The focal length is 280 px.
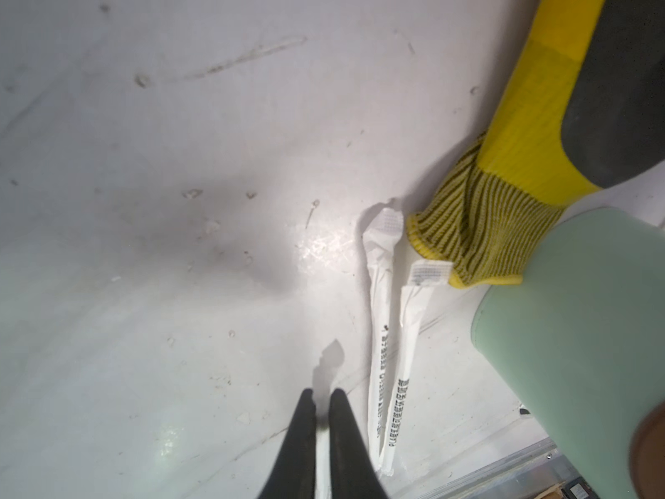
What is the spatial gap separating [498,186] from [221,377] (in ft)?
0.428

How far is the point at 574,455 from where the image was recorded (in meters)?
0.120

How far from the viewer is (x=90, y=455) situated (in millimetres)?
123

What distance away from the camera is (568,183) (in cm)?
10.0

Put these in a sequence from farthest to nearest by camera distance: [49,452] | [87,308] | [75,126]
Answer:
[49,452] > [87,308] > [75,126]

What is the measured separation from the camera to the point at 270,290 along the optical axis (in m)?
0.103

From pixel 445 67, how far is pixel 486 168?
32mm

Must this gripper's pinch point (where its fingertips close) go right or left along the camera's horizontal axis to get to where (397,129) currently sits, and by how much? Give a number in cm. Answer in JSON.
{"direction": "right", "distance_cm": 2.1}

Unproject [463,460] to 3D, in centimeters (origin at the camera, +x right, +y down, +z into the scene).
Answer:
(14.6, 22.0, 31.9)

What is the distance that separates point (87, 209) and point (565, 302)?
17.2cm

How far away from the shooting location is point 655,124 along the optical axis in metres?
0.092

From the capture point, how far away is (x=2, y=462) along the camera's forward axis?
0.356 ft

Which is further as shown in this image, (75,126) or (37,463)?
(37,463)

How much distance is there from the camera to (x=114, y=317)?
0.089 metres

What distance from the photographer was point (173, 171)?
7.2 centimetres

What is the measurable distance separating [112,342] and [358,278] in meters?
0.089

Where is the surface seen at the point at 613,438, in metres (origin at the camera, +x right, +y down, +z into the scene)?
(0.100, 0.063, 0.102)

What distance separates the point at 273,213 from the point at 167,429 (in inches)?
4.49

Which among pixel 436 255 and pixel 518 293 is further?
pixel 518 293

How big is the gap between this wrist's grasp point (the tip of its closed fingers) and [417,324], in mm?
53

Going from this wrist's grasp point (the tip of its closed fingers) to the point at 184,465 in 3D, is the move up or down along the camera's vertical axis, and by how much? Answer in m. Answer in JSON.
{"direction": "down", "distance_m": 0.059}

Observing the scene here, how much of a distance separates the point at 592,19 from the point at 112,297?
0.475 ft

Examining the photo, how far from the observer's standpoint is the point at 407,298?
114 millimetres

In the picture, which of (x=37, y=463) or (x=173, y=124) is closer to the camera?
(x=173, y=124)

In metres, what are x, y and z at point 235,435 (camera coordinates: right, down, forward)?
(-0.052, 0.092, 0.150)

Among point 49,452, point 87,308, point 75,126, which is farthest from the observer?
point 49,452

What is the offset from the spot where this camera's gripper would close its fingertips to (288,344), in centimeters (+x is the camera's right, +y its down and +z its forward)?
(-1.8, -1.0, 2.7)
